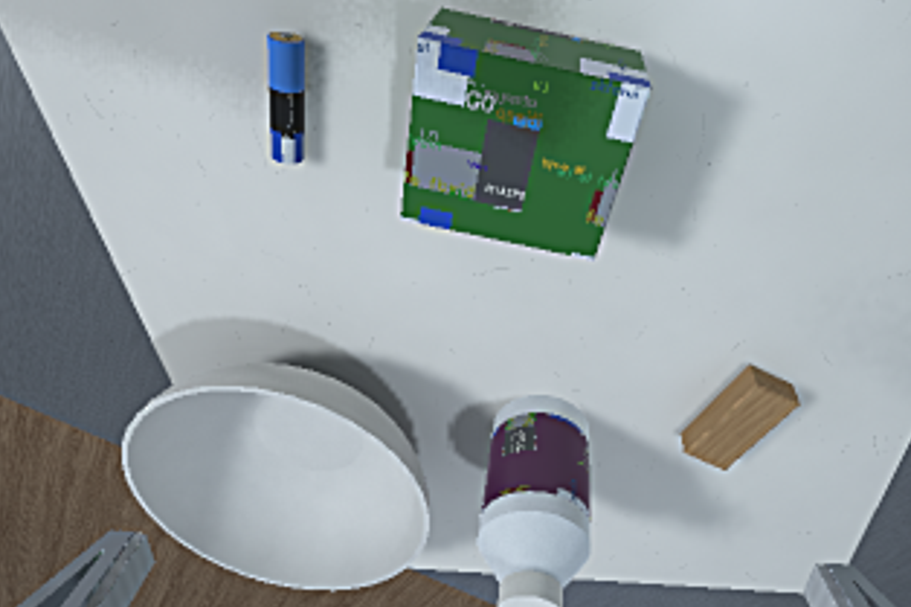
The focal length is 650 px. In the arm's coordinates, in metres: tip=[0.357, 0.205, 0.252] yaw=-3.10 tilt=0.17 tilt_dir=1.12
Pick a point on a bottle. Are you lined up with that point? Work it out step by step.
Bottle: at (535, 506)
Where the gripper would land: (533, 154)
Offset right in the picture ~ 0.015 m
Offset up in the picture ~ -0.158 m
Picture right, in the arm's axes = (cos(yaw), sin(yaw)) = (cos(-3.10), sin(-3.10)) = (-0.999, -0.042)
Picture up, in the arm's axes = (-sin(yaw), cos(yaw)) = (0.042, -0.999)
Move = offset right * picture right + offset up * picture up = 0.015 * (-0.999, -0.042) + (-0.158) * (0.042, -0.999) = (-0.022, 0.157) m
Goal = tip + move = (0.357, 0.205) + (-0.022, 0.157) = (0.335, 0.362) m
Distance to move = sqrt((-0.022)**2 + 0.157**2) = 0.159 m
Lined up (within 0.02 m)? 0.159 >= 0.02, so no
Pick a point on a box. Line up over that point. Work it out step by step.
Box: at (520, 132)
Where the gripper would land: (533, 154)
Offset right in the picture ~ -0.006 m
Offset up in the picture ~ 0.008 m
Picture right, in the arm's axes = (cos(yaw), sin(yaw)) = (cos(-3.10), sin(-3.10)) = (-0.999, -0.042)
Picture up, in the arm's axes = (-sin(yaw), cos(yaw)) = (0.042, -0.999)
Move = offset right * picture right + offset up * picture up = -0.006 * (-0.999, -0.042) + 0.008 * (0.042, -0.999) = (0.006, -0.008) m
Goal = tip + move = (0.357, 0.205) + (0.006, -0.008) = (0.363, 0.197) m
Distance to move = sqrt(0.006**2 + (-0.008)**2) = 0.010 m
Lined up to begin with (within 0.02 m)? 0.010 < 0.02, so yes
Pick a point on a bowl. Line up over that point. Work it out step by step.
Bowl: at (279, 477)
Where the gripper would land: (533, 154)
Offset right in the picture ~ -0.152 m
Offset up in the picture ~ -0.249 m
Picture right, in the arm's axes = (cos(yaw), sin(yaw)) = (cos(-3.10), sin(-3.10)) = (-0.999, -0.042)
Picture up, in the arm's axes = (-sin(yaw), cos(yaw)) = (0.042, -0.999)
Move = offset right * picture right + offset up * picture up = -0.152 * (-0.999, -0.042) + (-0.249) * (0.042, -0.999) = (0.141, 0.255) m
Goal = tip + move = (0.357, 0.205) + (0.141, 0.255) = (0.498, 0.460) m
Distance to move = sqrt(0.141**2 + 0.255**2) = 0.291 m
Lined up to begin with (within 0.02 m)? 0.291 >= 0.02, so no
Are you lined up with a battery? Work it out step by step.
Battery: at (285, 97)
Where the gripper would land: (533, 154)
Offset right in the picture ~ -0.104 m
Offset up in the picture ~ 0.002 m
Picture right, in the arm's axes = (cos(yaw), sin(yaw)) = (cos(-3.10), sin(-3.10)) = (-0.999, -0.042)
Picture up, in the arm's axes = (-sin(yaw), cos(yaw)) = (0.042, -0.999)
Move = offset right * picture right + offset up * picture up = -0.104 * (-0.999, -0.042) + 0.002 * (0.042, -0.999) = (0.104, 0.002) m
Goal = tip + move = (0.357, 0.205) + (0.104, 0.002) = (0.461, 0.207) m
Distance to move = sqrt(0.104**2 + 0.002**2) = 0.104 m
Lined up (within 0.02 m)? 0.104 >= 0.02, so no
